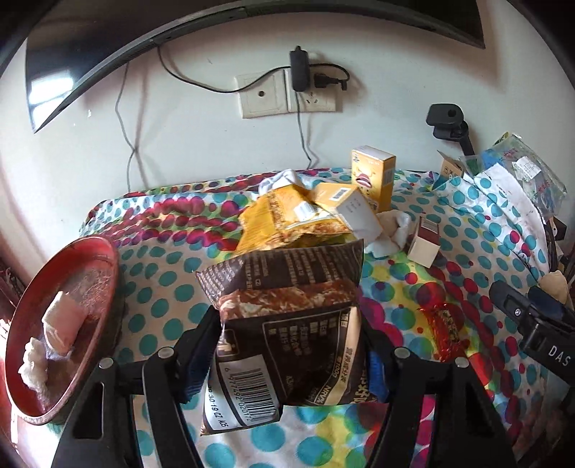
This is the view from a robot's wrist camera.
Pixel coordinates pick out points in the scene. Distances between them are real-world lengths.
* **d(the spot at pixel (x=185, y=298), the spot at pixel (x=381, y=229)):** 206 mm
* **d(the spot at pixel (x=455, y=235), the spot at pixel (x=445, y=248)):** 38 mm
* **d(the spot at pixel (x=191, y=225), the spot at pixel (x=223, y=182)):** 137 mm
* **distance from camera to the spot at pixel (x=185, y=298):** 212 mm
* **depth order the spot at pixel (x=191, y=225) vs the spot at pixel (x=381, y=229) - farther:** the spot at pixel (x=191, y=225)
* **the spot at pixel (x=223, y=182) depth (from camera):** 408 mm
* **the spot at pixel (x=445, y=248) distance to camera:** 223 mm
